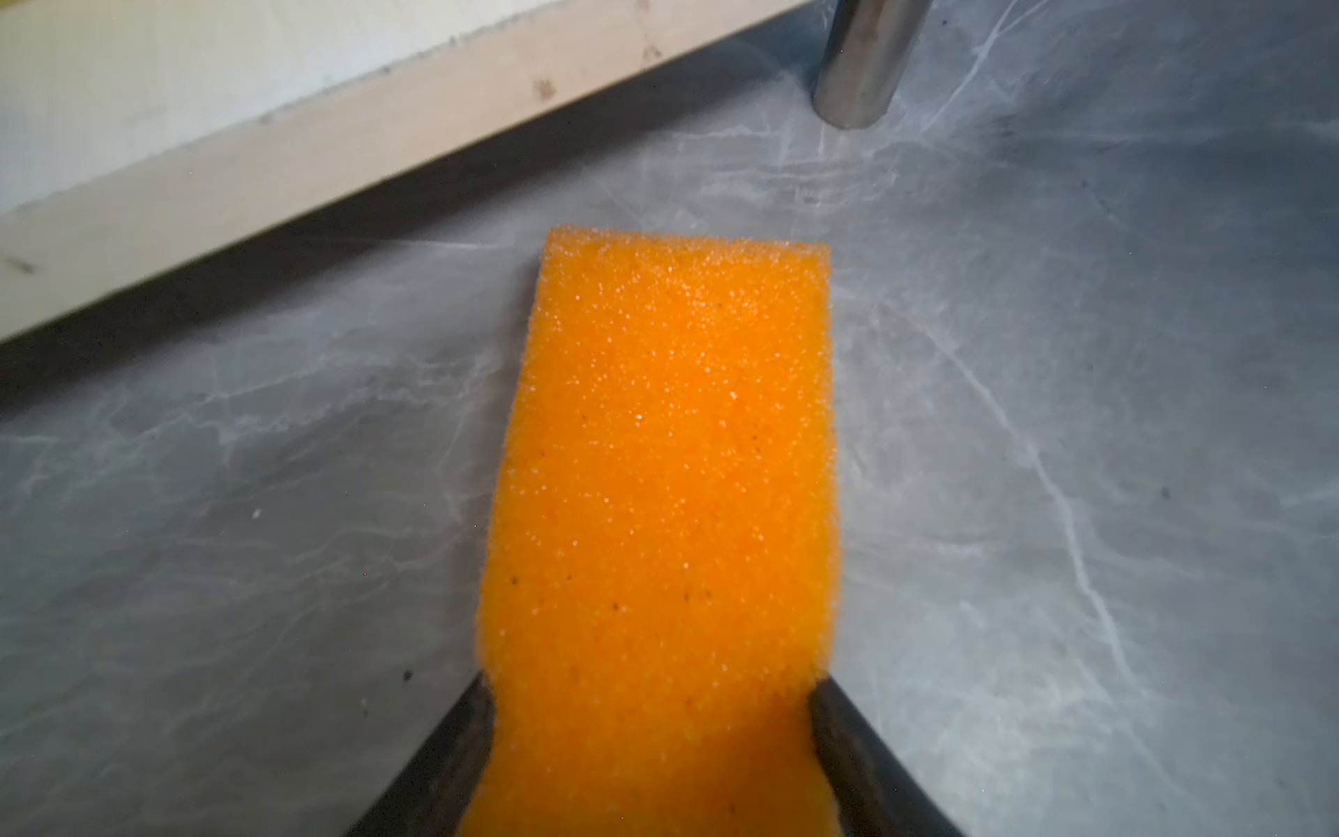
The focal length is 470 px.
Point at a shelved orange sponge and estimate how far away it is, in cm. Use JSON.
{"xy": [657, 605], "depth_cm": 8.4}
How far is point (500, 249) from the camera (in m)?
0.140
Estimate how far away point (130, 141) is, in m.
0.069
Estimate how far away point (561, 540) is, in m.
0.089
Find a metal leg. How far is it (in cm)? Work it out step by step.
Pixel: (848, 91)
Edges: (829, 41), (901, 71)
Apparent span = √((901 − 829)² + (71 − 41)²) = 78 px
Real span ≈ 2.3 cm
Depth = focal length × real span / apparent span = 470 × 2.3 / 78 = 13.9 cm
